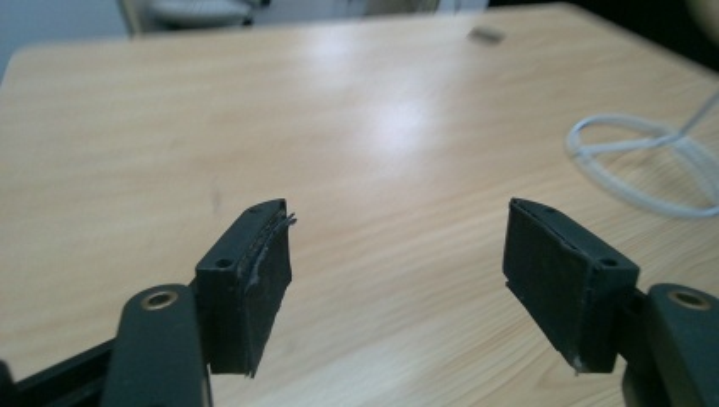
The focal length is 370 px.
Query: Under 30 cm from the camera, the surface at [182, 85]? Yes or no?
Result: no
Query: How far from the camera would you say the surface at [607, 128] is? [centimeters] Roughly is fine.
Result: 42 cm
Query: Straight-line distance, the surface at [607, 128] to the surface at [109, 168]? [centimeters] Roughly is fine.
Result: 50 cm
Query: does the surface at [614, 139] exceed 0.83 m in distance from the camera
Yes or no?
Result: no
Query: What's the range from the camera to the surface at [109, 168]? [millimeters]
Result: 286 mm
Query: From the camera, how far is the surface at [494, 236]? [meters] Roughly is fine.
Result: 0.28 m
